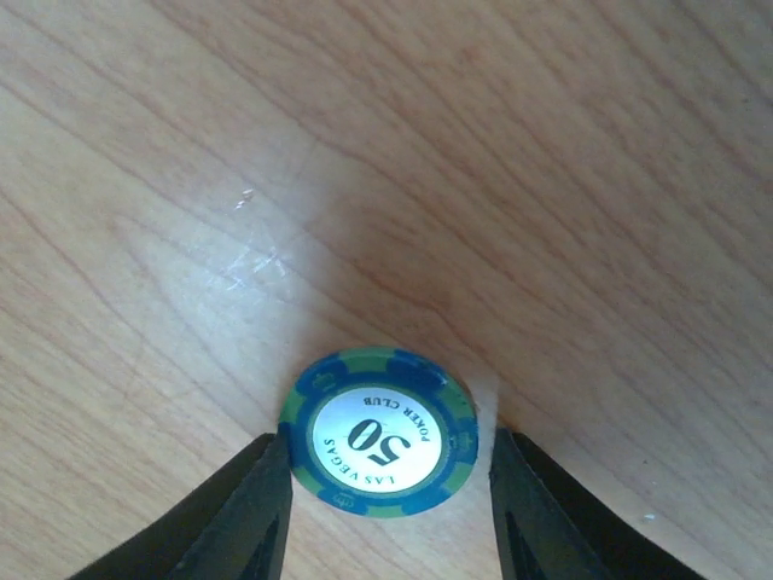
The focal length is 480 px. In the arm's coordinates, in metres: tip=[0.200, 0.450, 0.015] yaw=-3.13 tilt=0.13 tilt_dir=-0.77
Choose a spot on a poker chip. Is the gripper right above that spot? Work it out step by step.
Poker chip: at (379, 425)
Spot straight below the gripper: (392, 457)
Offset right in the image ≈ -0.002 m
Offset up in the image ≈ 0.008 m
Image right, in the arm's axes = (cos(yaw), sin(yaw)) = (cos(-3.13), sin(-3.13)) = (-1.000, -0.012)
Image up, in the arm's axes = (-sin(yaw), cos(yaw)) = (0.012, -1.000)
Move = offset right · image right + offset up · image up = -0.002 · (-1.000, -0.012) + 0.008 · (0.012, -1.000) = (0.002, -0.008) m
New position = tip + move = (0.200, 0.450) + (0.002, -0.008) = (0.202, 0.442) m
Length of the move = √(0.002² + (-0.008)²) = 0.008 m
Lined up (within 0.02 m)? 0.008 < 0.02, so yes
